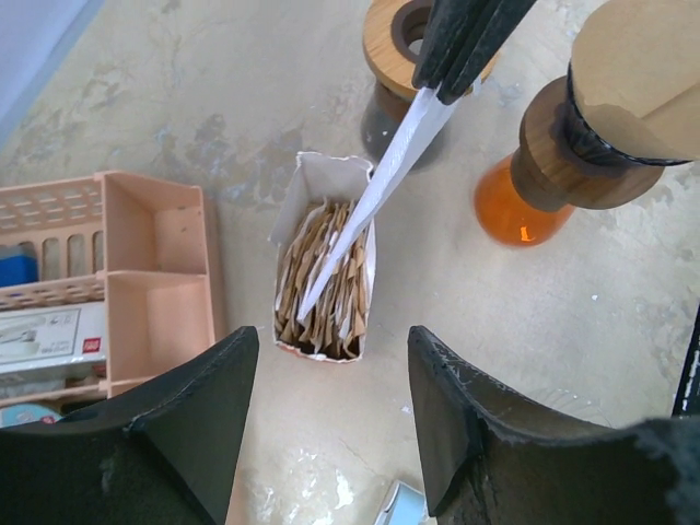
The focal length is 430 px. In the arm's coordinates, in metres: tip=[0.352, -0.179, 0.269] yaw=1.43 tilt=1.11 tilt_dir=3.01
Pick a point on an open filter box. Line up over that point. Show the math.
Open filter box: pixel (346, 302)
Going straight down, the gripper lands at: (344, 359)
Gap right in the image ≈ 0.001 m
Gap up in the image ≈ 0.035 m
Image right, in the arm's axes = (cos(yaw), sin(yaw)) = (cos(1.43), sin(1.43)) = (0.140, 0.990)
Image up, in the arm's axes = (-sin(yaw), cos(yaw)) = (-0.990, 0.140)
Move = gap right · image right + gap up · image up = 0.001 · (0.140, 0.990) + 0.035 · (-0.990, 0.140) = (-0.035, 0.006) m
Target = tip + move = (0.352, -0.179) + (-0.035, 0.006) = (0.317, -0.173) m
Distance to move = √((-0.035)² + 0.006²) = 0.036 m
Lined up already (within 0.02 m)? 0.036 ≥ 0.02, so no
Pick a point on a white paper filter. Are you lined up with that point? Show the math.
White paper filter: pixel (383, 182)
Going straight down, the gripper lands at: (344, 359)
Gap right in the image ≈ 0.016 m
Gap up in the image ≈ 0.042 m
Image right, in the arm's axes = (cos(yaw), sin(yaw)) = (cos(1.43), sin(1.43)) = (0.140, 0.990)
Image up, in the arm's axes = (-sin(yaw), cos(yaw)) = (-0.990, 0.140)
Move = gap right · image right + gap up · image up = 0.016 · (0.140, 0.990) + 0.042 · (-0.990, 0.140) = (-0.039, 0.022) m
Target = tip + move = (0.352, -0.179) + (-0.039, 0.022) = (0.313, -0.157) m
Distance to move = √((-0.039)² + 0.022²) = 0.045 m
Lined up (within 0.02 m)? 0.045 ≥ 0.02, so no
